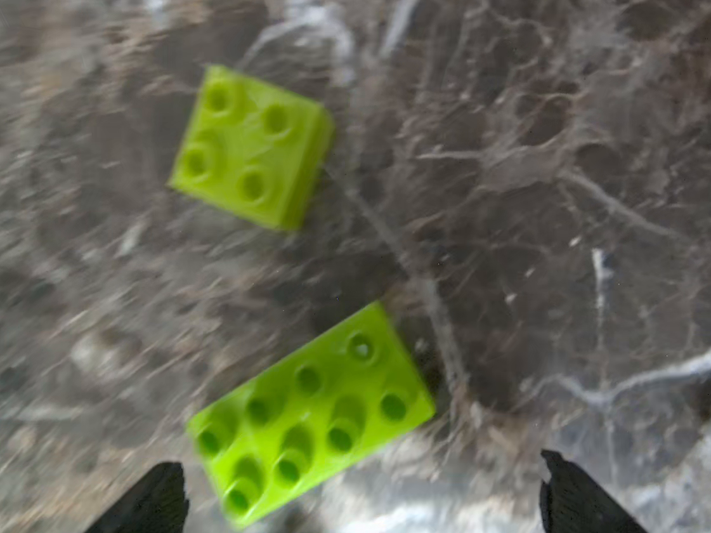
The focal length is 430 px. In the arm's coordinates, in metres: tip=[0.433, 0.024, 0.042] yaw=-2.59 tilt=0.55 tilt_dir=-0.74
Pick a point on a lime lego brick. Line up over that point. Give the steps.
Lime lego brick: at (342, 397)
Going straight down, the gripper lands at: (372, 448)
Offset right in the image: about -0.008 m
Offset up in the image: about 0.012 m
Image right, in the arm's axes = (cos(yaw), sin(yaw)) = (cos(-2.59), sin(-2.59)) = (-0.852, -0.524)
Image up, in the arm's axes = (-sin(yaw), cos(yaw)) = (0.524, -0.852)
Move = offset right * image right + offset up * image up = -0.008 * (-0.852, -0.524) + 0.012 * (0.524, -0.852) = (0.013, -0.006) m
Target = tip + move = (0.433, 0.024) + (0.013, -0.006) = (0.446, 0.018) m
Length of the move = sqrt(0.013^2 + (-0.006)^2) = 0.014 m
Lined up before the move (within 0.02 m)? 0.014 < 0.02, so yes
